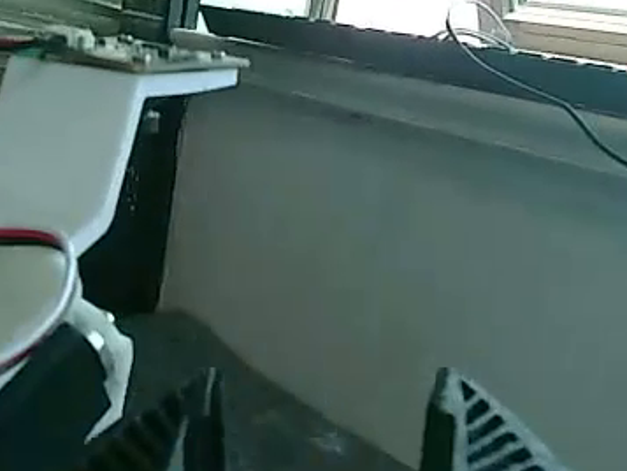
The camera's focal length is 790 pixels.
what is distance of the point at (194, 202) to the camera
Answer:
0.760 m.
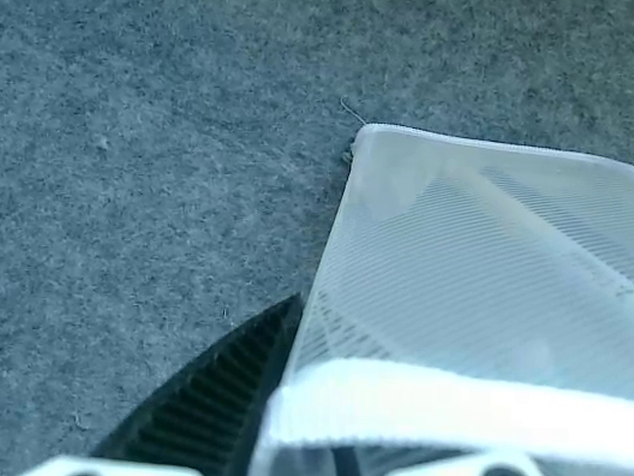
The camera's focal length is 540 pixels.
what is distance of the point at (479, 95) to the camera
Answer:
0.275 m.
